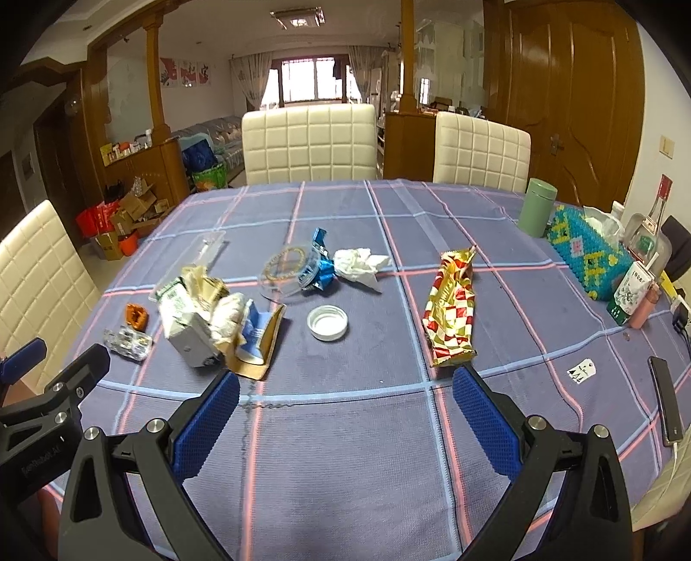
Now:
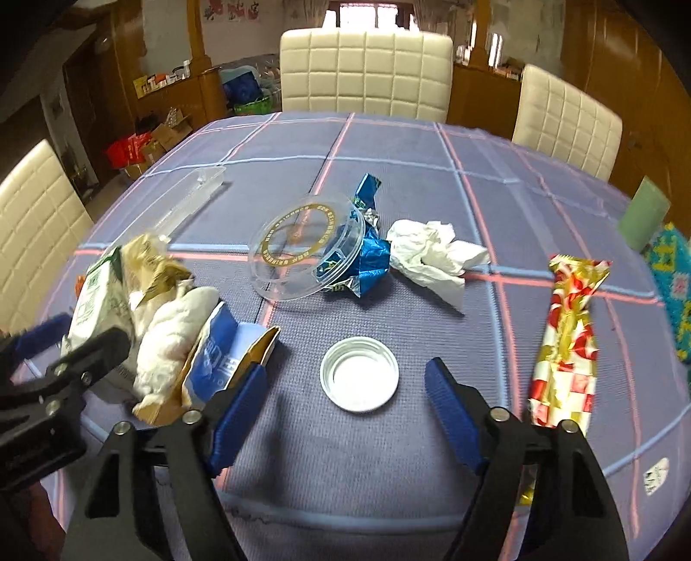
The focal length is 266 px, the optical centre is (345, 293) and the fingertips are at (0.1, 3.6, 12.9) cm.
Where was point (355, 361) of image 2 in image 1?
[324, 319]
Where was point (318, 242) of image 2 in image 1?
[296, 267]
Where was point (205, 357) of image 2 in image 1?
[248, 322]
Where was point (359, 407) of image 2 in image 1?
[330, 338]
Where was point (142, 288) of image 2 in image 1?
[203, 294]
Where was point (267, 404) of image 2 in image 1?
[282, 346]
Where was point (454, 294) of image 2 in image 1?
[372, 280]
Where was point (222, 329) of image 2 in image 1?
[253, 312]
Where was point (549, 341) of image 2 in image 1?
[433, 294]
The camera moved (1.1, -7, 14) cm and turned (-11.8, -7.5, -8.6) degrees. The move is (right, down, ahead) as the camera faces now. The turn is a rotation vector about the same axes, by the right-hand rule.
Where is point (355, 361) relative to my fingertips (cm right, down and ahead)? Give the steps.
Same point in image 1: (324, 319)
Lens distortion: small
With the camera's turn undone = (324, 319) rotated by (11.8, 7.5, 8.6) degrees = (359, 263)
Parallax in y = 263 - 361 = -98 px
Pixels from centre = 263 - 293 = -30 px
Depth = (focal length * move down - pixels from centre * move ahead) / parallax = (266 * (-7) - (-30) * 14) / (-98) = (-1862 - (-420)) / (-98) = -1442 / (-98) = 14.7 cm
Right of the camera = (x - centre x) * depth / focal length = (355 - 345) * 14.7 / 266 = 0.6 cm
Down from the camera = (y - centre y) * depth / focal length = (361 - 293) * 14.7 / 266 = 3.8 cm
Offset = (right, down, depth) - fingertips = (0.6, 3.8, 14.7) - (0.1, 3.6, 12.9) = (0.5, 0.2, 1.8) cm
If I closed now, would that point be between the fingertips? no
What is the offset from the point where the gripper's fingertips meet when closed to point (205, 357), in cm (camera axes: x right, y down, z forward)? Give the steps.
Same point in image 1: (248, 322)
Lens distortion: too large to triangulate
Depth: about 12.2 cm
Right of the camera: about -7.3 cm
Down from the camera: about 3.3 cm
Offset = (right, down, depth) - fingertips = (-7.3, 3.3, 12.2) - (0.1, 3.6, 12.9) = (-7.4, -0.3, -0.7) cm
If I closed now, would that point be between the fingertips? no
